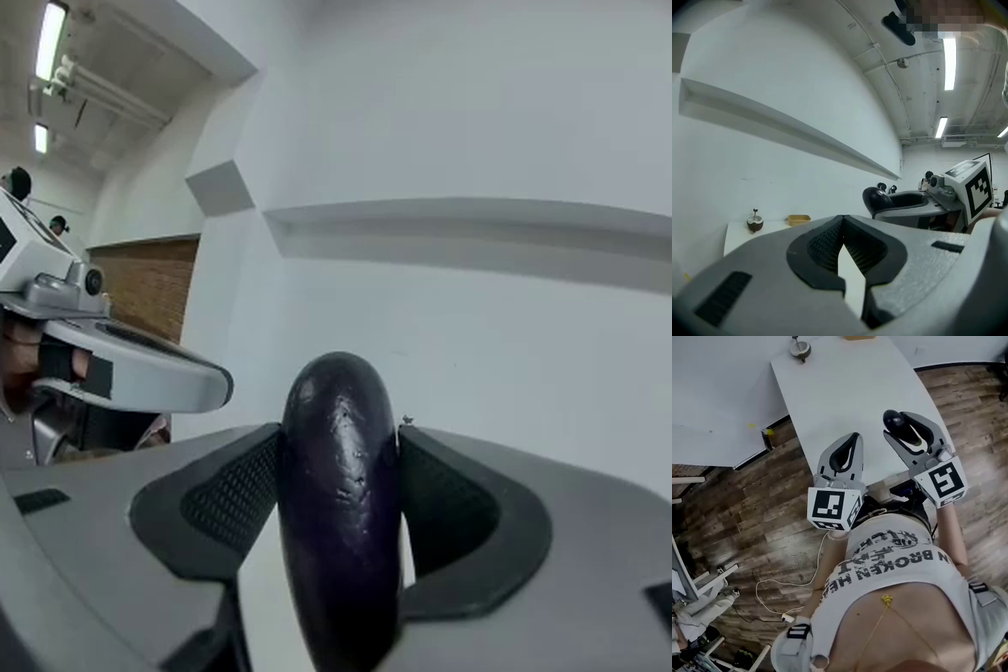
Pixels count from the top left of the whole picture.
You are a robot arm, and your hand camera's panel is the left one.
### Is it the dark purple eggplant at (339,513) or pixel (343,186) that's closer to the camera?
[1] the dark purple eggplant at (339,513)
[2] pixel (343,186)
[1]

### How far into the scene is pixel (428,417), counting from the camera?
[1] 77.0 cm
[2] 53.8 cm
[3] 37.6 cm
[1]

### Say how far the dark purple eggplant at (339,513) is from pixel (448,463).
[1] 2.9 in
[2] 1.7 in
[2]

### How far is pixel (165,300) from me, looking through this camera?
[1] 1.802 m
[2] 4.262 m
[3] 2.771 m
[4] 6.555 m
[1]

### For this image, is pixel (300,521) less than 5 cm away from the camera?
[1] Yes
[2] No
[2]

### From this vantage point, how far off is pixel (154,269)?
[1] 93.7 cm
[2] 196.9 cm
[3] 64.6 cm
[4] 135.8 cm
[2]

